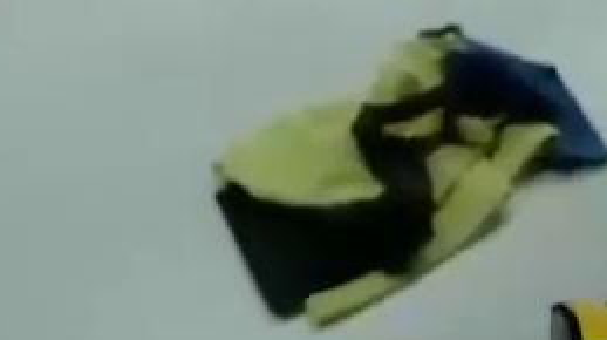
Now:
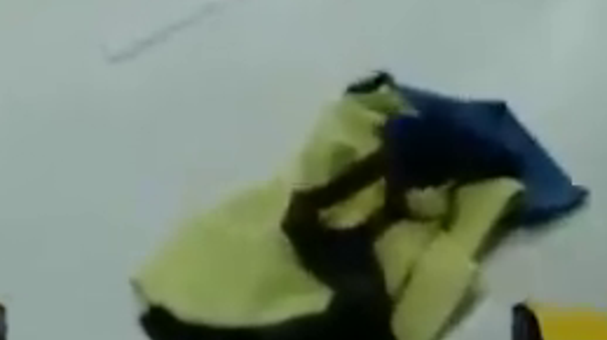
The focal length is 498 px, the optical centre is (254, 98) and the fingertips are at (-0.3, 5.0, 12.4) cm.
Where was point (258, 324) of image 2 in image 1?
[320, 204]
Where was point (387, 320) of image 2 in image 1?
[429, 219]
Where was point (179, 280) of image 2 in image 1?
[257, 163]
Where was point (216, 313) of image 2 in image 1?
[285, 192]
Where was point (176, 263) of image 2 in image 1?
[256, 150]
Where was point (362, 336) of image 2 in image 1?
[405, 230]
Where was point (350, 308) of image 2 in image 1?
[398, 205]
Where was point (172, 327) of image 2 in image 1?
[244, 202]
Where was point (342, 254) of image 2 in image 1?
[399, 157]
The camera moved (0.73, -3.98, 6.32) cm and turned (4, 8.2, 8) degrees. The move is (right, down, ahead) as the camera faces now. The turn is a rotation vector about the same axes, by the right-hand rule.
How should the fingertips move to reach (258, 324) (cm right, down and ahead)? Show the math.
Same point in image 1: (320, 204)
Lens distortion: too large to triangulate
Estimated depth ≈ 27.1 cm
Right of the camera ≈ 0.3 cm
Down from the camera ≈ 13.3 cm
Offset = (right, down, depth) - fingertips = (0.3, 13.3, 27.1) - (-0.3, 5.0, 12.4) = (0.6, 8.3, 14.7) cm
Would closing now pinch that exact spot? no
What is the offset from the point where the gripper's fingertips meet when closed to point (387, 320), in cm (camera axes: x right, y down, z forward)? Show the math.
Same point in image 1: (429, 219)
Lens distortion: too large to triangulate
Estimated depth ≈ 25.6 cm
Right of the camera ≈ 7.6 cm
Down from the camera ≈ 12.6 cm
Offset = (right, down, depth) - fingertips = (7.6, 12.6, 25.6) - (-0.3, 5.0, 12.4) = (7.9, 7.6, 13.2) cm
Would closing now pinch that exact spot? no
